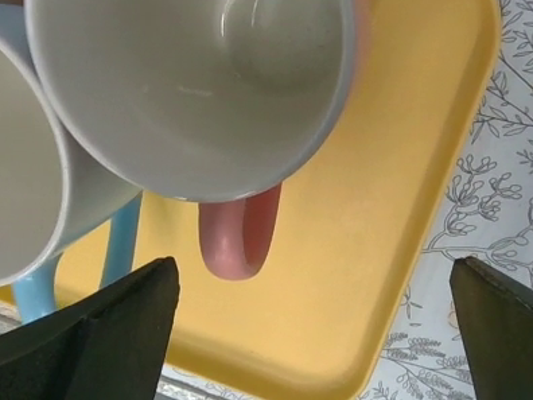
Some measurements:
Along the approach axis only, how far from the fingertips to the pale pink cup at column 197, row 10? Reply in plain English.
9.0 centimetres forward.
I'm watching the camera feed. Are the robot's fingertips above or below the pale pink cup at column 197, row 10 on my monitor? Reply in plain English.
The robot's fingertips appear below the pale pink cup at column 197, row 10 in the picture.
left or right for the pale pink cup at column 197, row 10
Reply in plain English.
Hmm, left.
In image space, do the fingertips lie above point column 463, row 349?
Yes.
